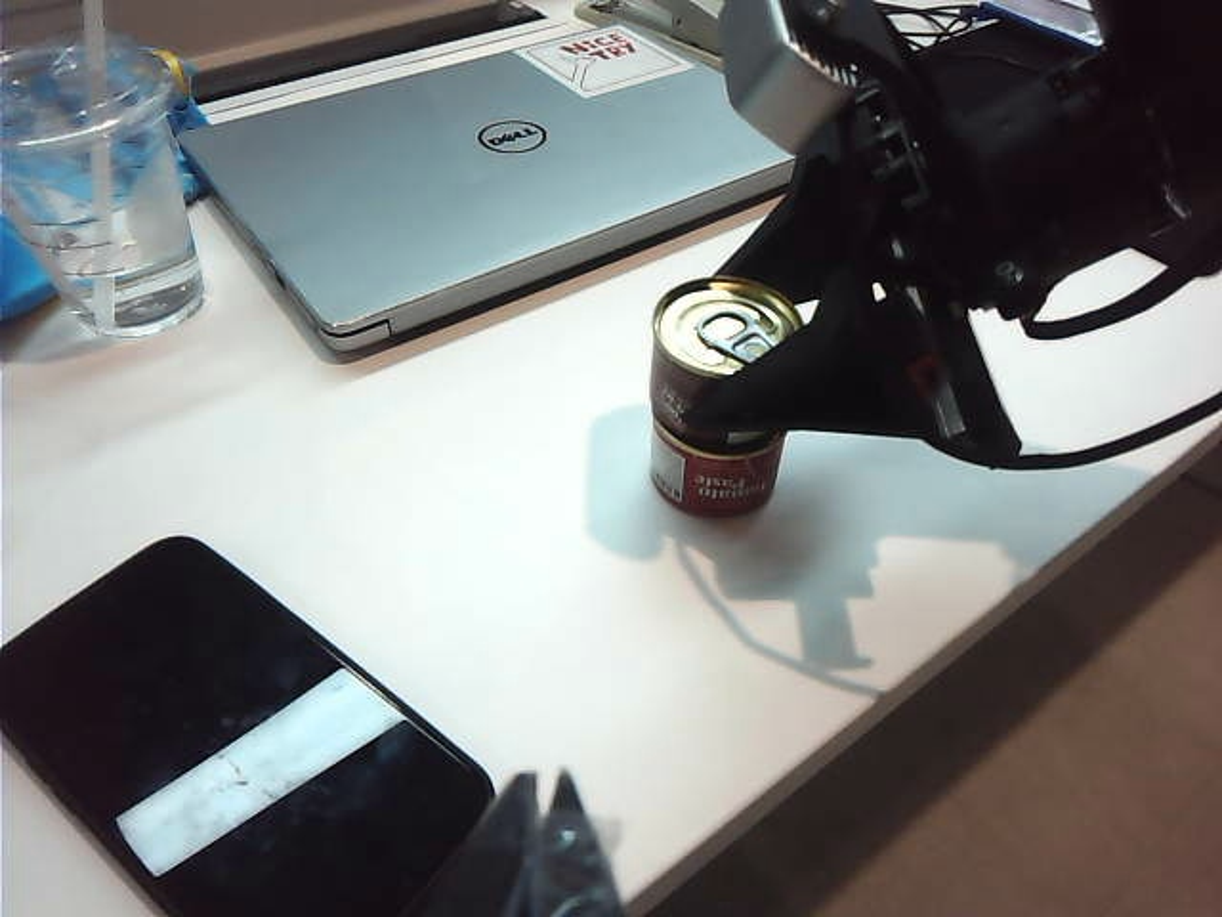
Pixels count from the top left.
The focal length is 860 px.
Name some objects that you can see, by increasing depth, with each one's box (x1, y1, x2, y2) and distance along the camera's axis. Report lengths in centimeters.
black smartphone: [0, 537, 493, 917], 26.5 cm
white drinking straw: [82, 0, 116, 331], 34.9 cm
clear plastic cup: [0, 36, 204, 336], 35.4 cm
silver Dell laptop: [181, 27, 792, 350], 46.5 cm

